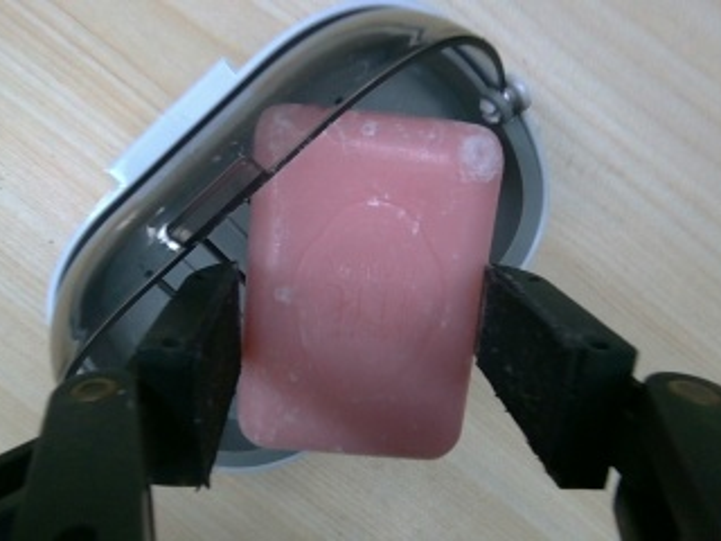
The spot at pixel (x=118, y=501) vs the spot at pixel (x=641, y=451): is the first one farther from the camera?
No
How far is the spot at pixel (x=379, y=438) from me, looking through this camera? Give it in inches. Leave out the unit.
3.8
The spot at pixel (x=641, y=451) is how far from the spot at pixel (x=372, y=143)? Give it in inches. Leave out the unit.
2.5
